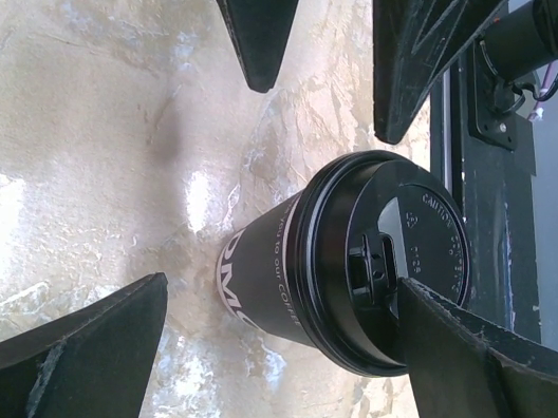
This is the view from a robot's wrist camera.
the point at <415, 76> depth estimate (cm): 13.8
the point at <185, 115> camera distance (cm): 25.2
estimated depth of the point at <35, 290> (cm): 19.6
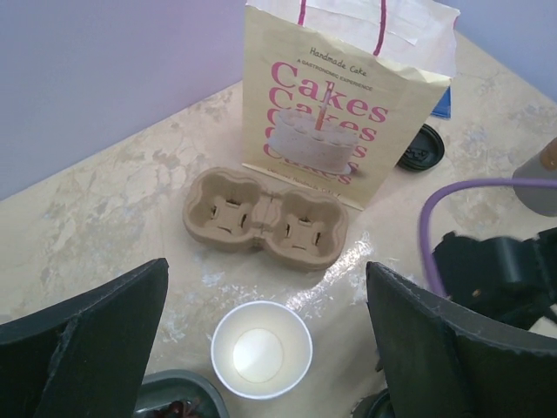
the point at <286, 158> depth estimate (cm): 49.3
the point at <286, 123> camera distance (cm): 42.8
estimated depth of the point at <327, 291> (cm): 48.1
